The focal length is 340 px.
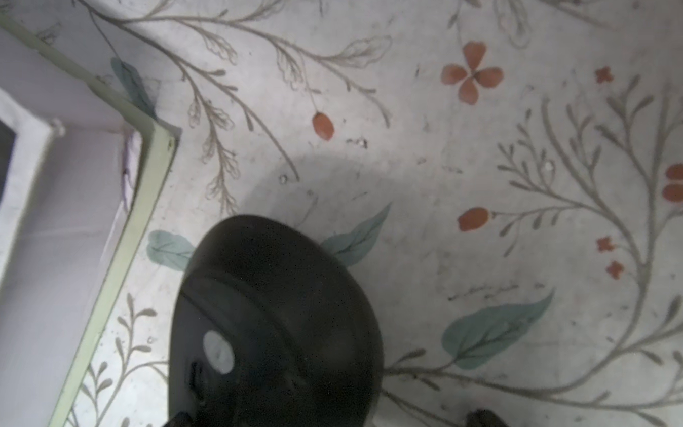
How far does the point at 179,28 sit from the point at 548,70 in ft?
0.340

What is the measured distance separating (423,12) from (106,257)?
121 mm

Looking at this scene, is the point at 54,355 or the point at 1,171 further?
the point at 54,355

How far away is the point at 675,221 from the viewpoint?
8.4 cm

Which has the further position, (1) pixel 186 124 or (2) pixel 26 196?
(1) pixel 186 124

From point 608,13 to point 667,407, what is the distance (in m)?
0.092

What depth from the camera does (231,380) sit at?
7.6 centimetres

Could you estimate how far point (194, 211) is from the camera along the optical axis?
10.9cm

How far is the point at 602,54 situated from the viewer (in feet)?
0.280

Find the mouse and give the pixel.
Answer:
(280,333)

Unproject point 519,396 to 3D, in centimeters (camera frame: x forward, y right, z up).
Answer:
(9.3, 4.9, -4.8)

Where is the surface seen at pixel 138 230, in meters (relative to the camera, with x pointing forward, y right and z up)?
(0.114, -0.070, -0.006)

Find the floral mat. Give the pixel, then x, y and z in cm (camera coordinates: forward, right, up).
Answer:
(528,143), at (8.9, 4.7, 1.6)

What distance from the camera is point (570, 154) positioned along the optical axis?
8.8 centimetres

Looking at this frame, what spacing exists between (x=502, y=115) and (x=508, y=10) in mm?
23

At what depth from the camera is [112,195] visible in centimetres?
10.3

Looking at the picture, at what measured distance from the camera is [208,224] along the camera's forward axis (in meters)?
0.108

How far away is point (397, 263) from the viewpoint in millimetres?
97
